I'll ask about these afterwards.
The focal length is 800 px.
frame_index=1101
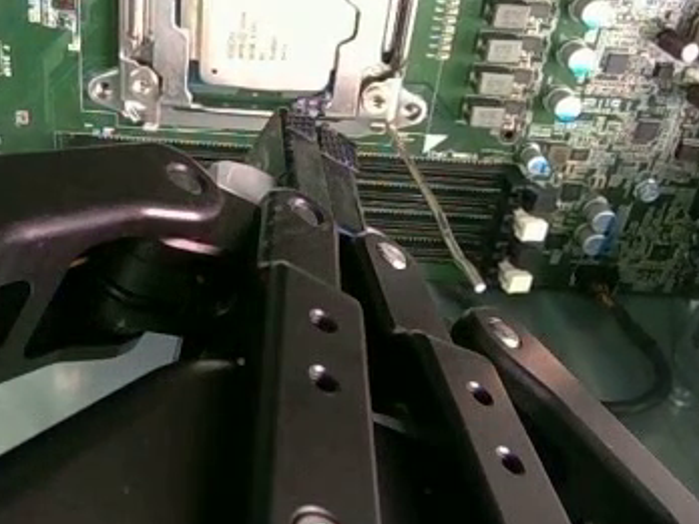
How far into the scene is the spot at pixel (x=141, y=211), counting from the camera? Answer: Around 10.1 cm.
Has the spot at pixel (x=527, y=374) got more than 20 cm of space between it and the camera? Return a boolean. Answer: False
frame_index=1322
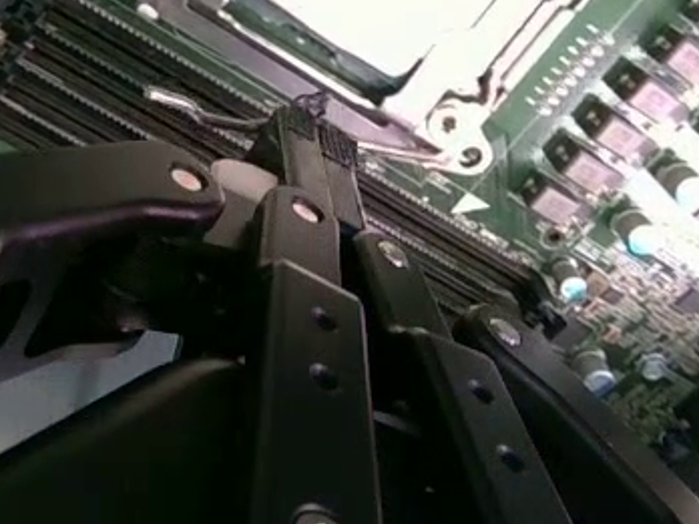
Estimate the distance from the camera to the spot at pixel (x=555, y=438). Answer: Around 11.1 cm.
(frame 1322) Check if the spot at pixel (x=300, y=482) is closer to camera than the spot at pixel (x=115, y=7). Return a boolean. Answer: True
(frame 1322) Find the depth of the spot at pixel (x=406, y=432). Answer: Around 9.7 cm.
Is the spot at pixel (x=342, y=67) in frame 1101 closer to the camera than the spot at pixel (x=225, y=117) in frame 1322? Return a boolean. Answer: False
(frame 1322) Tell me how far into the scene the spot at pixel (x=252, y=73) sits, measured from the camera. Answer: Around 16.9 cm.
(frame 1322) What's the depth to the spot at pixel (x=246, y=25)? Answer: Around 16.0 cm.
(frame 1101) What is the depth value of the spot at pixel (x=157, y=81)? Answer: Around 22.4 cm.
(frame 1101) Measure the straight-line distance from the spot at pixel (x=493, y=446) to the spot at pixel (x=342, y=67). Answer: Around 15.5 cm.
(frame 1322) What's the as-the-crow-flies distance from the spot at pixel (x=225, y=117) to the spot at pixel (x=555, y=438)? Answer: Around 9.9 cm.
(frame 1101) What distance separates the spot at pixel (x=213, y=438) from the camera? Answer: Around 8.2 cm.
